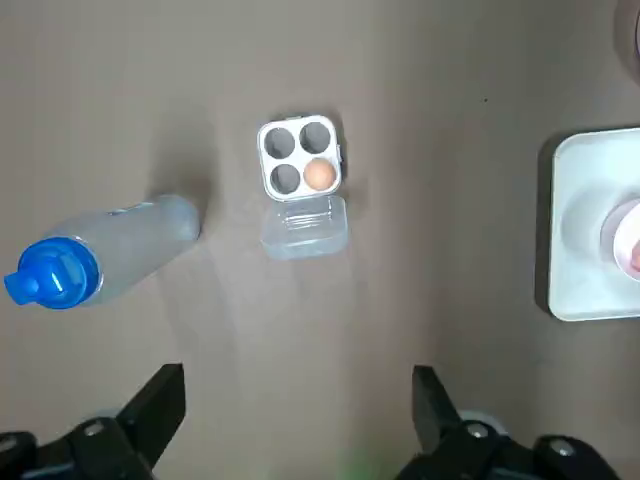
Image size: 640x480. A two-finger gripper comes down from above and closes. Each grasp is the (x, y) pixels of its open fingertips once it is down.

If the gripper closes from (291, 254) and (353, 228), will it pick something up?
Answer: No

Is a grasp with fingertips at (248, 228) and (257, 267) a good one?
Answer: No

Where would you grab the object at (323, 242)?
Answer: [[302, 221], [309, 261]]

